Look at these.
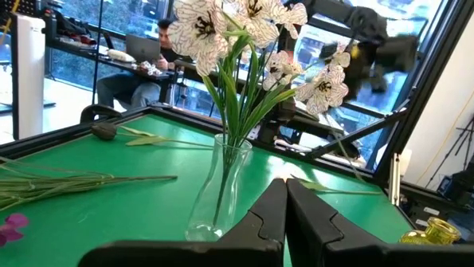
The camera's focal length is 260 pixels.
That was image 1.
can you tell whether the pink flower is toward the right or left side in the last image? left
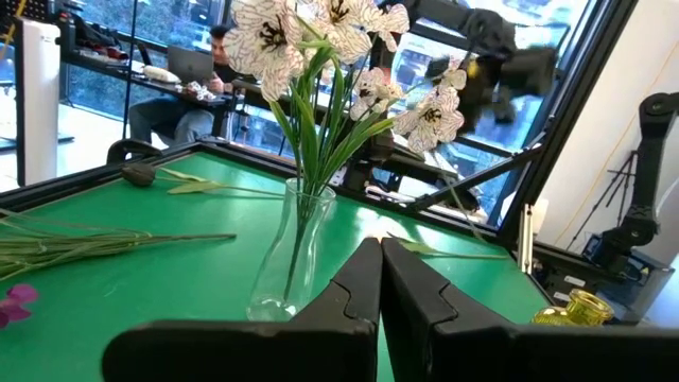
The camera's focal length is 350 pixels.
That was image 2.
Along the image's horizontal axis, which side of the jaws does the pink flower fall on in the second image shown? left
